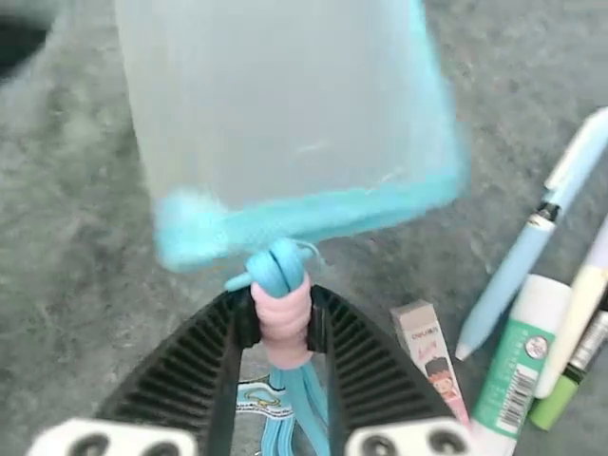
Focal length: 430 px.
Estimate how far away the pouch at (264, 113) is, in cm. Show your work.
Actual span ≈ 15.2 cm
Opposite edges: (136, 137), (445, 81)
Span in the image = √((445 − 136)² + (137 − 81)²) = 314 px
Depth = focal length × actual span ÷ span in the image = 430 × 15.2 ÷ 314 = 20.8 cm
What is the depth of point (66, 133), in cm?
19.6
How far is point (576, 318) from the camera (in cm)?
19.9
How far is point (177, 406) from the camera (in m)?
0.084
